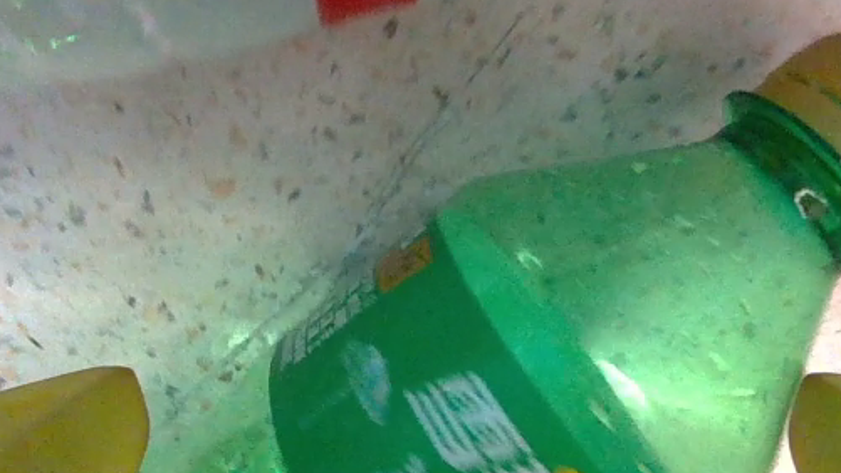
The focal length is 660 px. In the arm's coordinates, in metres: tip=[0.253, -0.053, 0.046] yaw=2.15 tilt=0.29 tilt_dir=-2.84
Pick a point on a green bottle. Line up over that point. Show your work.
Green bottle: at (591, 337)
Going straight down, the gripper lands at: (465, 408)
Offset right in the picture ≈ 0.013 m
Offset up in the picture ≈ 0.019 m
Picture right, in the arm's axes = (cos(yaw), sin(yaw)) = (cos(2.15), sin(2.15)) = (-0.547, 0.837)
Picture up, in the arm's axes = (-sin(yaw), cos(yaw)) = (-0.837, -0.547)
Move = offset right × picture right + offset up × picture up = 0.013 × (-0.547, 0.837) + 0.019 × (-0.837, -0.547) = (-0.023, 0.000) m
New position = tip + move = (0.253, -0.053) + (-0.023, 0.000) = (0.230, -0.053) m
Distance to move = √((-0.023)² + 0.000²) = 0.023 m
Already lined up (within 0.02 m)? 0.023 ≥ 0.02, so no
